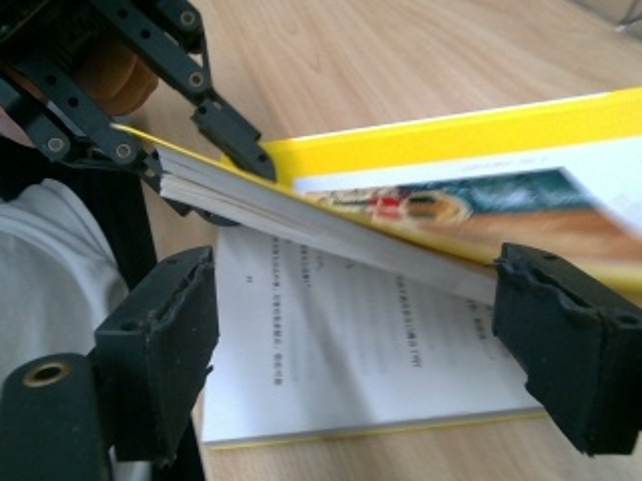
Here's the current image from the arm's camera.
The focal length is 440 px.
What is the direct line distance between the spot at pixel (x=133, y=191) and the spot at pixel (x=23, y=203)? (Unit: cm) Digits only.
7.9
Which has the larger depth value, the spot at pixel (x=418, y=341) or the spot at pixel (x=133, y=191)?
spot at pixel (x=133, y=191)
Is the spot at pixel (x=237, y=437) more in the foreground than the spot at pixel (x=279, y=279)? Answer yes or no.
Yes
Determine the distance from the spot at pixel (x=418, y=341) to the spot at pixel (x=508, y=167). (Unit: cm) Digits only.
10.3
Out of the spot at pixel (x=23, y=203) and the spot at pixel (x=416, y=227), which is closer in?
spot at pixel (x=416, y=227)
